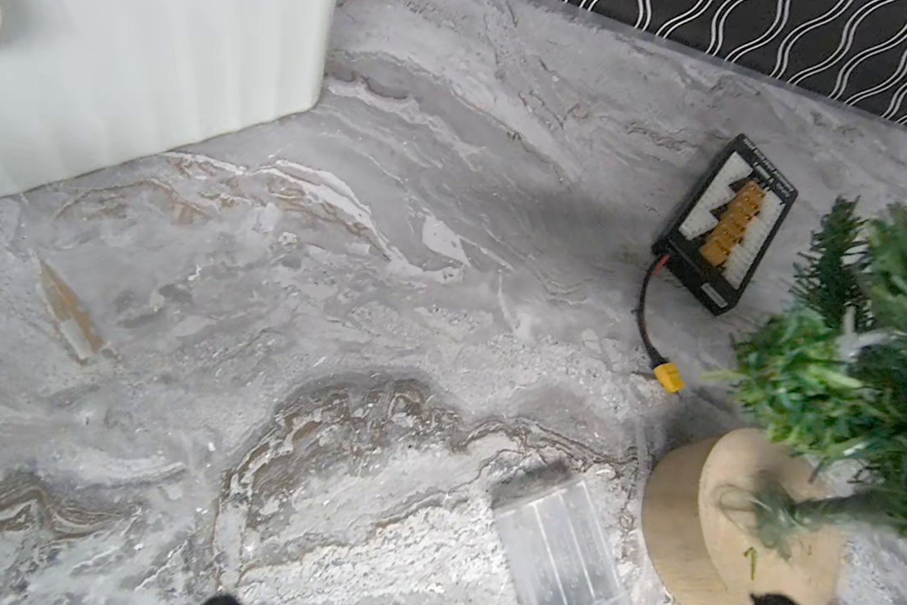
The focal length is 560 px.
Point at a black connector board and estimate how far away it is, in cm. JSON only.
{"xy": [716, 238], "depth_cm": 39.0}
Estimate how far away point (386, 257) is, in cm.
32.1
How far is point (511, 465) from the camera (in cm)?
30.6
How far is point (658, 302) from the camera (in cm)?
38.6
